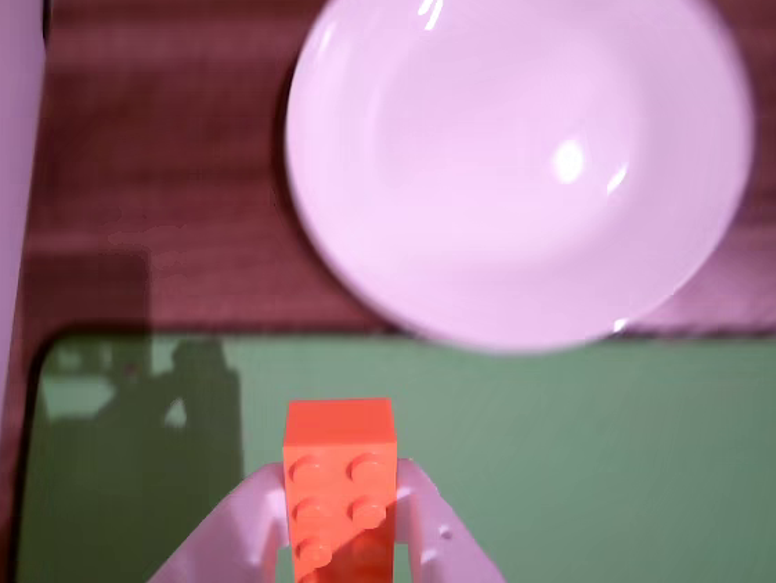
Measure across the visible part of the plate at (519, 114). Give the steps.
Physical span ≈ 19.0 cm
Edges: (287, 146), (751, 146)
Span in pixels = 751 - 287 = 464 px
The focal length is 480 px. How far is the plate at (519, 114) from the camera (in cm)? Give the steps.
Depth = focal length * physical span / span in pixels = 480 * 19.0 / 464 = 19.7 cm
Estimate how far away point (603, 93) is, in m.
0.213
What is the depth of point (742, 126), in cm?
19.5
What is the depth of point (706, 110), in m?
0.198
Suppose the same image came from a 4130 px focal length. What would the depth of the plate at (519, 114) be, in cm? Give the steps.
Depth = focal length * physical span / span in pixels = 4130 * 19.0 / 464 = 169.1 cm
